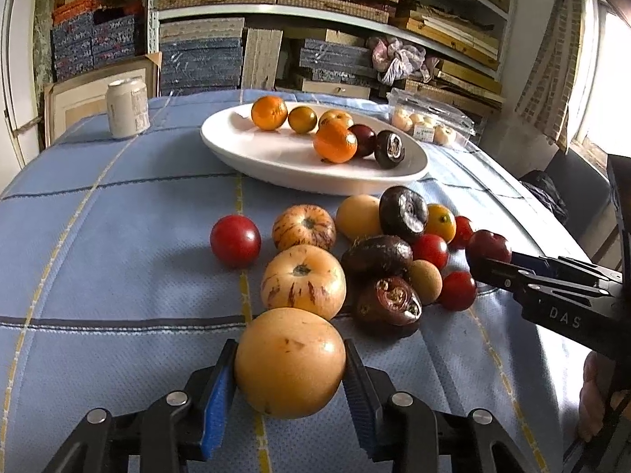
> If the image were mirrored left-to-right, which side would the red tomato at pixel <235, 235> be on relative to the yellow fruit at pixel <358, 213>, right or left?
right
> If the red tomato at pixel <235, 235> and the yellow fruit at pixel <358, 213> swapped places, on which side of the yellow fruit at pixel <358, 213> would the red tomato at pixel <235, 235> then be in the image, left or right?
right
> A horizontal line sweeps down the photo from the top edge. Which of the tan round fruit at pixel <290, 354> or the yellow fruit at pixel <358, 213> does it touch first?
the yellow fruit
